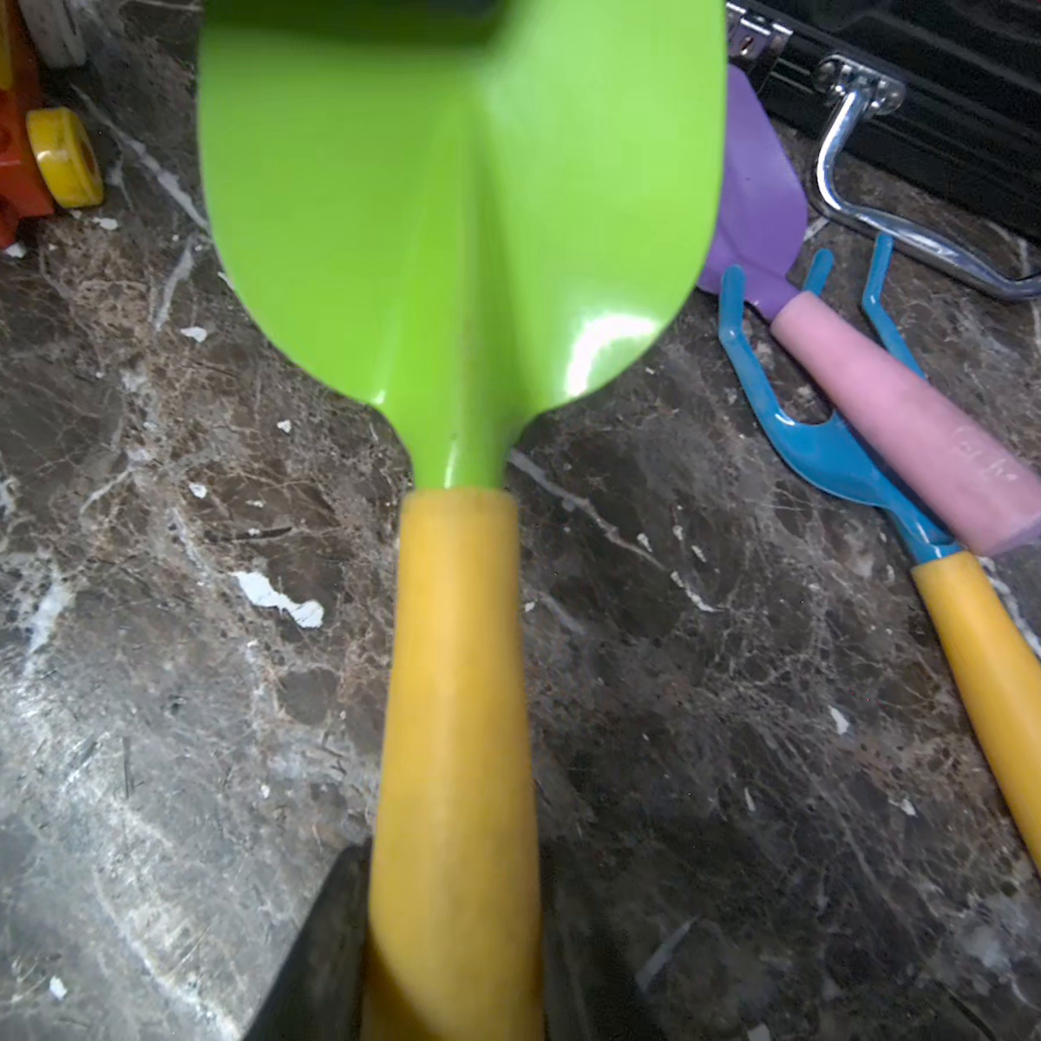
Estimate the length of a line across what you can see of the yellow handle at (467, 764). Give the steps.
True size ≈ 1.8 cm
Opposite edges: (383, 764), (531, 764)
Apparent size = 531 − 383 = 148 px
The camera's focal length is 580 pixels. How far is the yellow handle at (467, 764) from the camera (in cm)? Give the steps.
Depth = focal length × true size ÷ apparent size = 580 × 1.8 ÷ 148 = 7.1 cm
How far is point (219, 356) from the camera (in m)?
0.200
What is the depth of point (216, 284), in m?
0.208
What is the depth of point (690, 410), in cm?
21.3
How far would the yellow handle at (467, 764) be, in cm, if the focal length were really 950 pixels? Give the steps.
Depth = focal length × true size ÷ apparent size = 950 × 1.8 ÷ 148 = 11.6 cm
